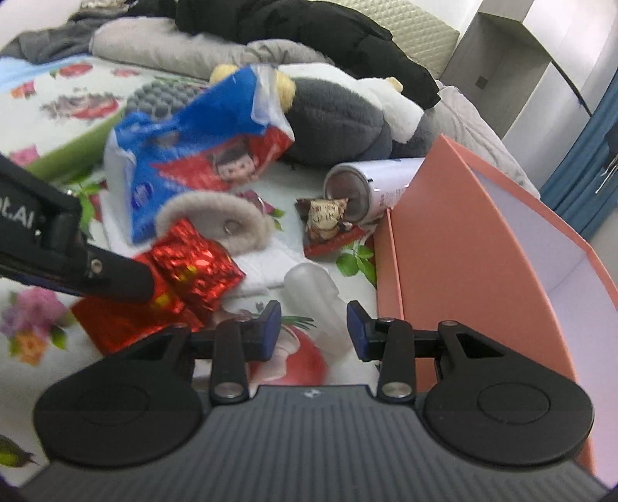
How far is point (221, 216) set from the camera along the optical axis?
175 mm

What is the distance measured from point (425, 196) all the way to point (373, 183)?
0.052 metres

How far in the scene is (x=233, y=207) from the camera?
17.7 cm

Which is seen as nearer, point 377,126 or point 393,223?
point 393,223

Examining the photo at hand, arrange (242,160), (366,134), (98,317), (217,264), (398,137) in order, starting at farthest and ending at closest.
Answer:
(398,137) → (366,134) → (242,160) → (217,264) → (98,317)

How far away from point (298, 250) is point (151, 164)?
132mm

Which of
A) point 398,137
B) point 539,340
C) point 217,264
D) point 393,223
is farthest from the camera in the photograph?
point 398,137

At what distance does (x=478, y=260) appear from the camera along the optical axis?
128 millimetres

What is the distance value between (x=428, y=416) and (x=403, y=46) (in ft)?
6.446

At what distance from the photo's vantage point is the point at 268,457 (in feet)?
0.124

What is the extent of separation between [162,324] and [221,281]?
43mm

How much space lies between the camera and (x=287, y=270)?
205 mm

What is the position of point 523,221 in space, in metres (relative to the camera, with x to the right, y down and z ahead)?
(0.226, -0.019, 0.250)

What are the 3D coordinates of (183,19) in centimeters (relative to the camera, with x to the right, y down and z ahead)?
(-26.7, -44.7, 41.1)

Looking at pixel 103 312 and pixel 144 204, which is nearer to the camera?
pixel 103 312

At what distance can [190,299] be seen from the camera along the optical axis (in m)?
0.149

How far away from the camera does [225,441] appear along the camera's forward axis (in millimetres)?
40

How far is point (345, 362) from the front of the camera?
17.3 centimetres

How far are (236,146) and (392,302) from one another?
15.9 centimetres

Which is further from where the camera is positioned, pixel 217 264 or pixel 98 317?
pixel 217 264

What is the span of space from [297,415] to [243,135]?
0.610 feet

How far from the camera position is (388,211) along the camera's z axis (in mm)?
263

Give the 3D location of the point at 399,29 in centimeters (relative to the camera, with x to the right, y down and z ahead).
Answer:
(53.4, -130.5, 137.9)
